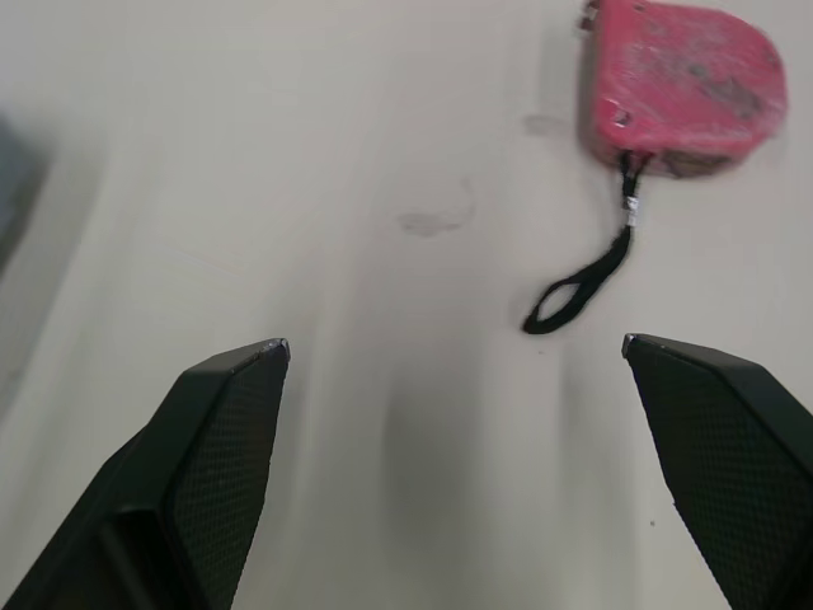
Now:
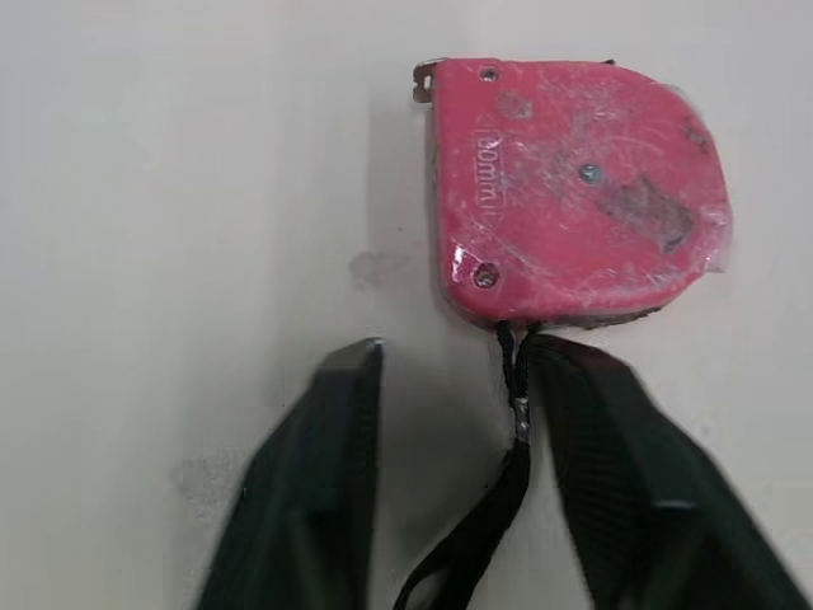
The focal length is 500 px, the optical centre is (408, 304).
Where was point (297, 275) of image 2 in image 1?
[488, 121]
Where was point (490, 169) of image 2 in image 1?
[633, 61]
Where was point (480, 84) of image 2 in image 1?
[632, 12]
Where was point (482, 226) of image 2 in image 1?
[625, 90]
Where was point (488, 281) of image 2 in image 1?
[624, 122]
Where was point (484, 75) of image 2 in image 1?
[635, 8]
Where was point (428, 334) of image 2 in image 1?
[570, 165]
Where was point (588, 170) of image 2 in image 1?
[696, 69]
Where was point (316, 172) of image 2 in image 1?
[505, 65]
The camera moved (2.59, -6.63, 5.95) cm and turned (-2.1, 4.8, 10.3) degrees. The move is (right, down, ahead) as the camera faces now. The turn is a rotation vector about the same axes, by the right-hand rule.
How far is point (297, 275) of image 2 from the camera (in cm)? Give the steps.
Match in image 1: (488, 121)
Lens distortion: small
Without the rotation = (488, 121) rotated by (2.1, -4.8, -10.3) degrees = (411, 94)
Shift in y = 94 − 275 = -181 px
Pixels from centre = 94 − 304 = -210 px
Depth = (focal length × move down − pixels from centre × move ahead) / shift = (500 × (-6.63) − (-210) × 5.95) / (-181) = (-3315 − (-1249.5)) / (-181) = -2065.5 / (-181) = 11.4 cm
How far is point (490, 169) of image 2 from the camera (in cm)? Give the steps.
Match in image 1: (633, 61)
Lens distortion: small
Without the rotation = (633, 61) rotated by (2.1, -4.8, -10.3) degrees = (541, 13)
Shift in y = 13 − 169 = -156 px
Pixels from centre = 13 − 304 = -291 px
Depth = (focal length × move down − pixels from centre × move ahead) / shift = (500 × (-6.63) − (-291) × 5.95) / (-156) = (-3315 − (-1731.45)) / (-156) = -1583.55 / (-156) = 10.2 cm
